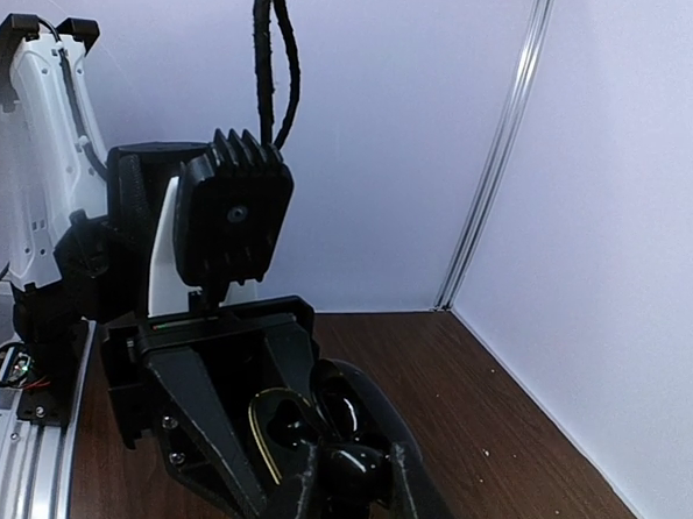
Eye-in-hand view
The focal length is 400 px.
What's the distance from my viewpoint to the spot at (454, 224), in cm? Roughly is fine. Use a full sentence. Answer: The spot at (454, 224) is at a depth of 83 centimeters.
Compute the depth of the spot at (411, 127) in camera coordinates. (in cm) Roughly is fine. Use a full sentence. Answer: The range from the camera to the spot at (411, 127) is 68 centimeters.
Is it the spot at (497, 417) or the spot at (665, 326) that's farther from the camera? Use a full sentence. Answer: Of the spot at (497, 417) and the spot at (665, 326), the one with the larger depth is the spot at (497, 417).
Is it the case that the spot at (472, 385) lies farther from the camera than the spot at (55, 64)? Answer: Yes
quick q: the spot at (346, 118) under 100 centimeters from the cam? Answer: Yes
